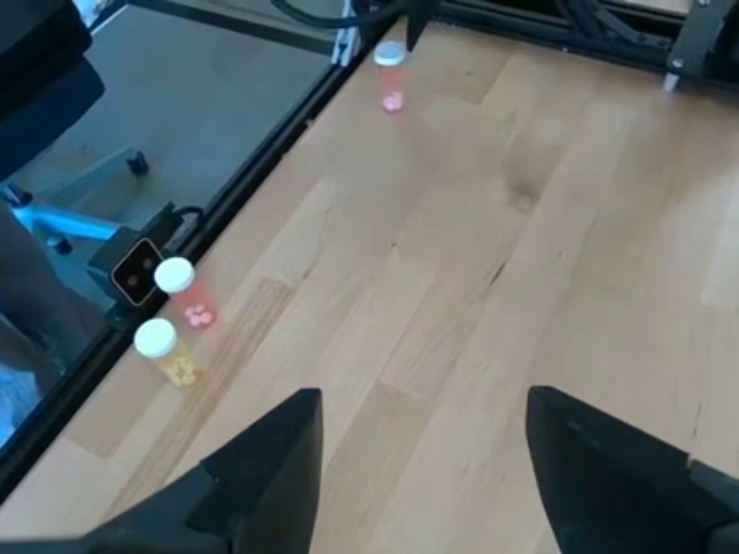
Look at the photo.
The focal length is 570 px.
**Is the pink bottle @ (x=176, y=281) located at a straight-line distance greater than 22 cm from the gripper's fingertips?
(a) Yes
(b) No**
a

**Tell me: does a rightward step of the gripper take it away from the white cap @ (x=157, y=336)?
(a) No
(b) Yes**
b

